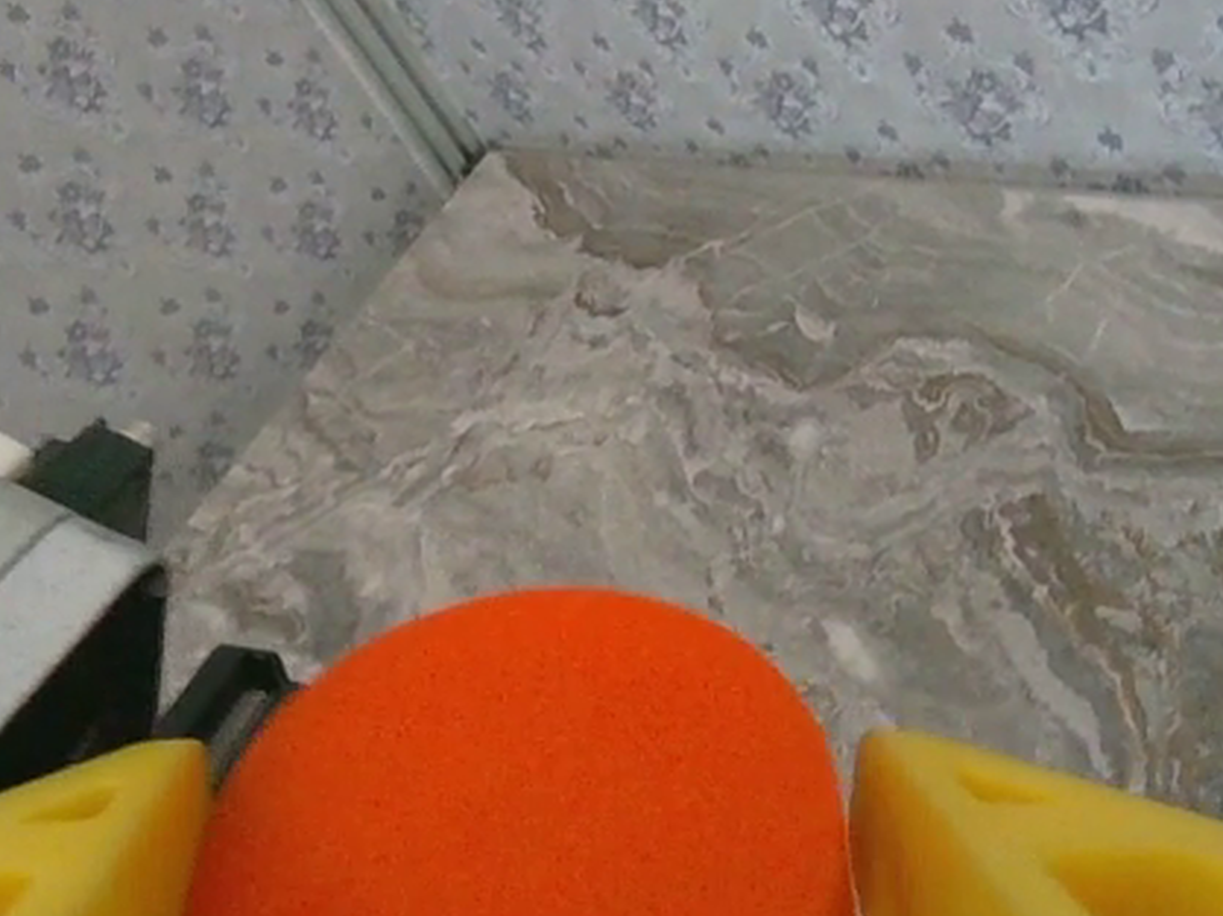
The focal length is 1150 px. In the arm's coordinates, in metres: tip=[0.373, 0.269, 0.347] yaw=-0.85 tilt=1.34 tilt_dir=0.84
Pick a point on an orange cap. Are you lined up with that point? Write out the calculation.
Orange cap: pixel (542, 829)
Where the gripper would land, going straight down: (537, 796)
Offset right in the picture ≈ 0.006 m
Offset up in the picture ≈ -0.009 m
Picture right, in the arm's axes = (cos(yaw), sin(yaw)) = (cos(-0.85), sin(-0.85)) = (0.660, -0.751)
Picture up, in the arm's axes = (-sin(yaw), cos(yaw)) = (0.751, 0.660)
Move = offset right * picture right + offset up * picture up = 0.006 * (0.660, -0.751) + (-0.009) * (0.751, 0.660) = (-0.003, -0.010) m
Target = tip + move = (0.373, 0.269) + (-0.003, -0.010) = (0.370, 0.259) m
Length of the move = sqrt((-0.003)^2 + (-0.010)^2) = 0.010 m
Lined up (within 0.02 m)? 0.010 < 0.02, so yes
